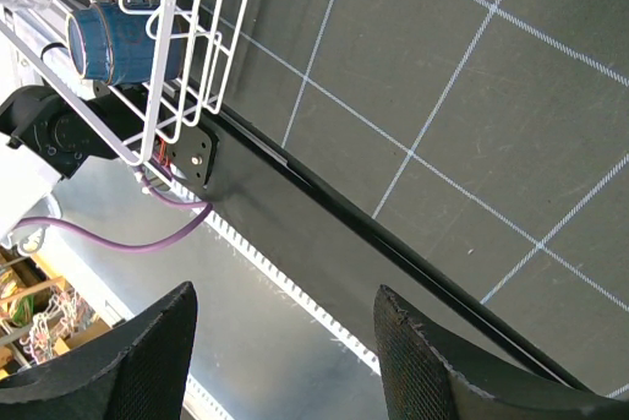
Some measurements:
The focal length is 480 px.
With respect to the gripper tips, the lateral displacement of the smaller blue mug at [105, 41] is 5.7 inches left.
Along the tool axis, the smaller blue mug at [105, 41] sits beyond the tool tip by 10.7 inches.
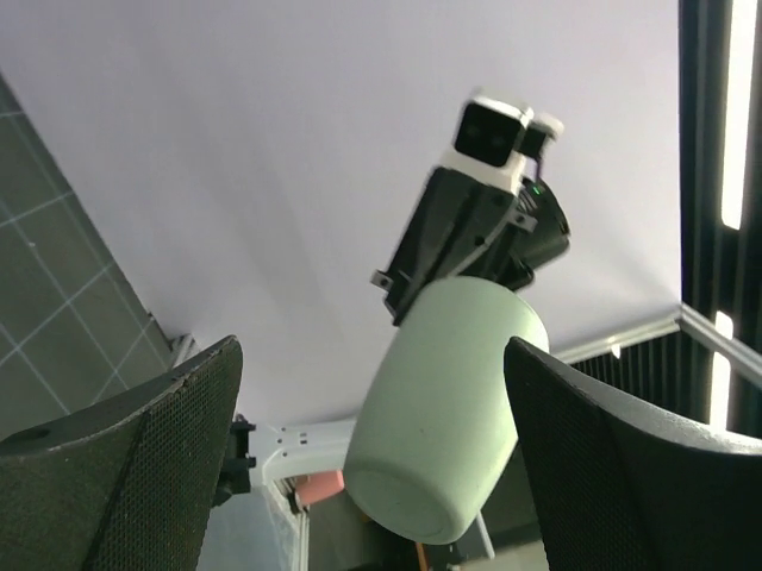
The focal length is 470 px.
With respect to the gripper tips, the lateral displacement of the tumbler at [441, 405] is 1.0 inches right.
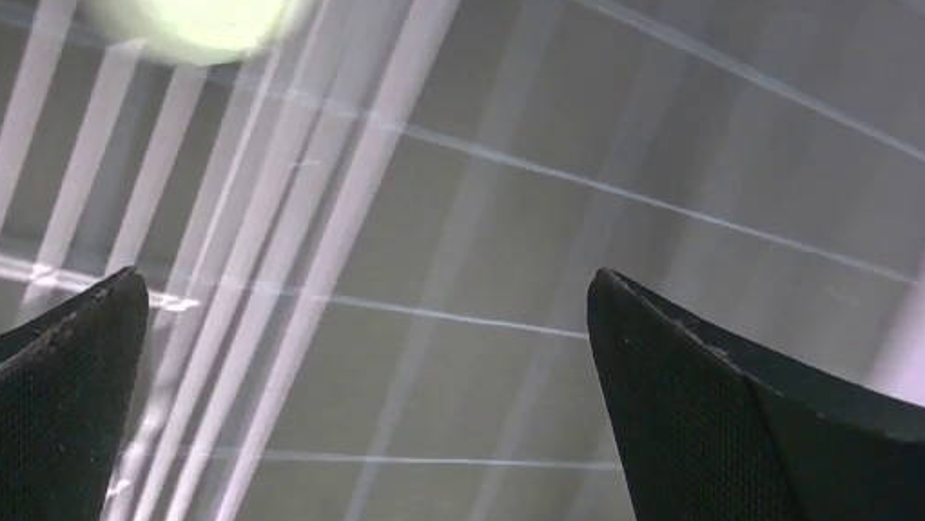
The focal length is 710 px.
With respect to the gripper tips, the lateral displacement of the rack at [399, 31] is 0.6 inches right.
